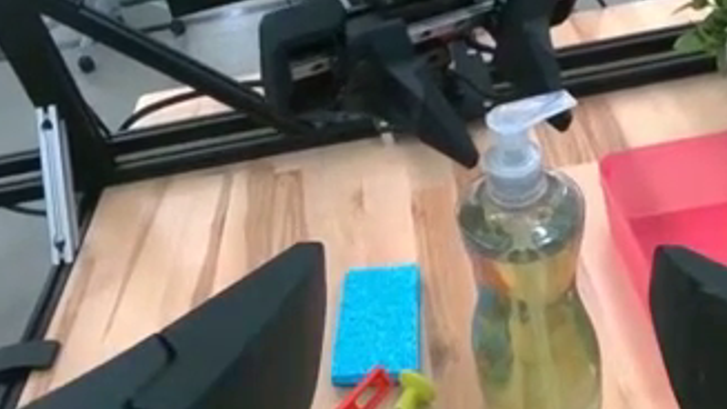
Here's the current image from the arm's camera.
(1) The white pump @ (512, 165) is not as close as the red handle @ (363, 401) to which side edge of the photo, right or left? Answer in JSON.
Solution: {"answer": "left"}
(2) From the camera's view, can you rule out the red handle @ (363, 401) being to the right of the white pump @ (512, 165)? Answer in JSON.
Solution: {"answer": "yes"}
